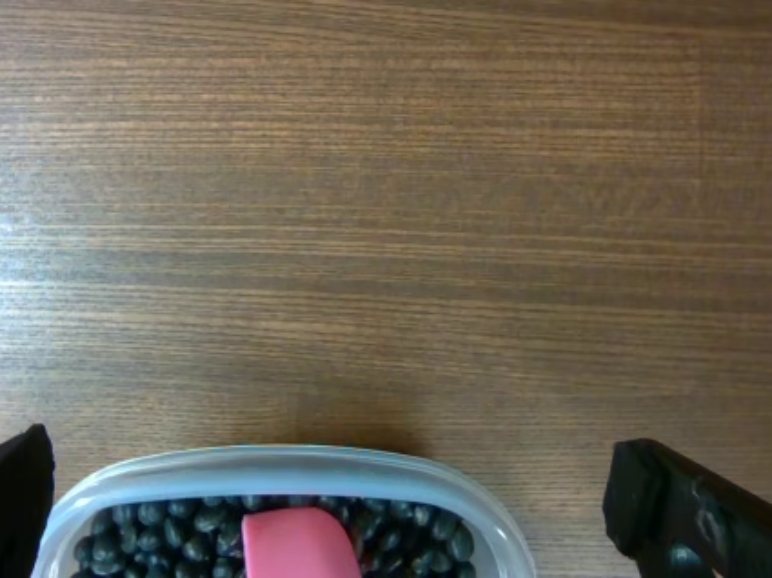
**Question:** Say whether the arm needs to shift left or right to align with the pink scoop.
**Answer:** left

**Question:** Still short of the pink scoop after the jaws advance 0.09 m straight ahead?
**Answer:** nope

